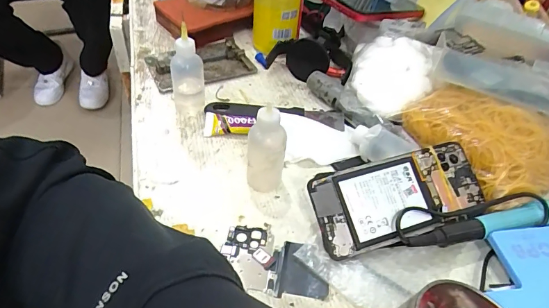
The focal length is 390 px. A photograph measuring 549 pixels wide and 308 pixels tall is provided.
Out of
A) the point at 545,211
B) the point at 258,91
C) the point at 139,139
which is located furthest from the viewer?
the point at 258,91

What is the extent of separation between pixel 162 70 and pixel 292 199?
0.838 feet

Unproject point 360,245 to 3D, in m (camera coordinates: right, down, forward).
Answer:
(0.071, 0.076, 0.325)

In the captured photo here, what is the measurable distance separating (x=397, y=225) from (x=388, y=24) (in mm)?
271

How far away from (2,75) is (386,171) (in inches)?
74.83

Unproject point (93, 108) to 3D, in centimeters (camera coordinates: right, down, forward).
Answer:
(-76.6, -19.3, 165.7)

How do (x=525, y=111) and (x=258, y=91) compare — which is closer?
(x=525, y=111)

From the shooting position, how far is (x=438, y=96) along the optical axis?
410 millimetres

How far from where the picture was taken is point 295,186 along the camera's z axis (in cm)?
38.4

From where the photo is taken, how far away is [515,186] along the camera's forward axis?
349 millimetres

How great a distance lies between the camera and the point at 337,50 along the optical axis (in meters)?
0.534

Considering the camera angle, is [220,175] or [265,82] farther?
[265,82]

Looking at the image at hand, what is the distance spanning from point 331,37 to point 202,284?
409 mm

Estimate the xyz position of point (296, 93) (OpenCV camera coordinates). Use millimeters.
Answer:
(28, -78, 508)

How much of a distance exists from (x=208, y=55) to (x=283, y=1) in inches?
5.13

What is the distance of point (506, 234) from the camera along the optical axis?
33.0cm

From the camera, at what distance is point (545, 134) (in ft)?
1.208

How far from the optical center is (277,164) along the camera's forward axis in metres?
0.351

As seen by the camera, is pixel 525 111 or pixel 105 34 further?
pixel 105 34

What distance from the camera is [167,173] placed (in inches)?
15.41

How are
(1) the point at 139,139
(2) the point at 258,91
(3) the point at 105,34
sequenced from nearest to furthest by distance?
1. (1) the point at 139,139
2. (2) the point at 258,91
3. (3) the point at 105,34

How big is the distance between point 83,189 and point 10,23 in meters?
1.426

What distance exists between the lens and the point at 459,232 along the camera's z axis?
1.086ft
